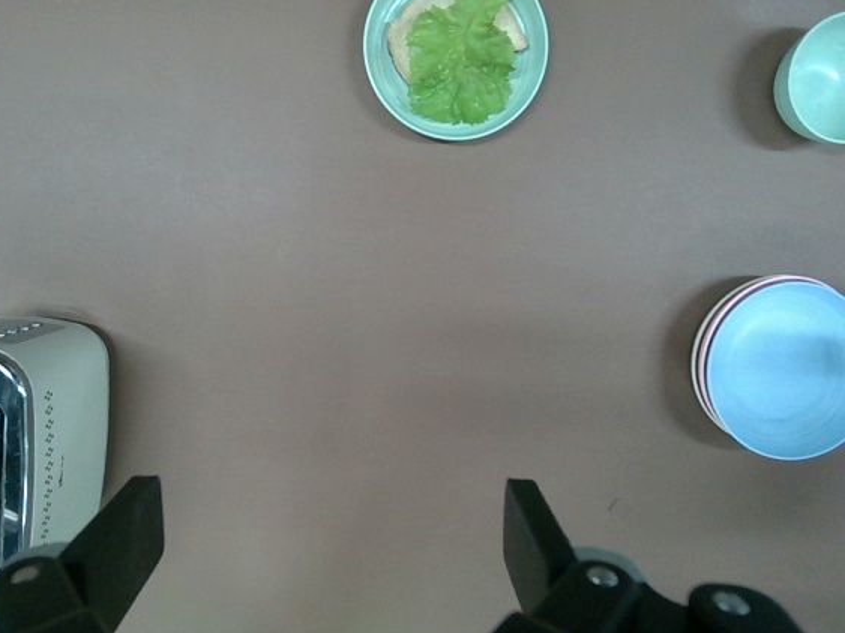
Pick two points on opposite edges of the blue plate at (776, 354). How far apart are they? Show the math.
True span ~ 20.1 cm
Edge pixels: (775, 284), (775, 458)
Span in pixels = 458 - 284 = 174 px
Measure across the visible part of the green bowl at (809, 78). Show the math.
True span ~ 11.0 cm
Edge pixels: (809, 30), (809, 138)
Span in pixels = 138 - 30 = 108 px
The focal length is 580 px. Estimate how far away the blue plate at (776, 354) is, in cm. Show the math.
Depth = focal length * true span / span in pixels = 580 * 20.1 / 174 = 67.0 cm
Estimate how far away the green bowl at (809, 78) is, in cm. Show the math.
Depth = focal length * true span / span in pixels = 580 * 11.0 / 108 = 59.1 cm
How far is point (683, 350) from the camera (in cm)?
68.1
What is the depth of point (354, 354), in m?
0.67
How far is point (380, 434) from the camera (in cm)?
68.0
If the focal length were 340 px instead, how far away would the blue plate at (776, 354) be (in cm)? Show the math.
Depth = focal length * true span / span in pixels = 340 * 20.1 / 174 = 39.3 cm
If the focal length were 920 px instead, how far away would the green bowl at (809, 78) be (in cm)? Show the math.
Depth = focal length * true span / span in pixels = 920 * 11.0 / 108 = 93.7 cm
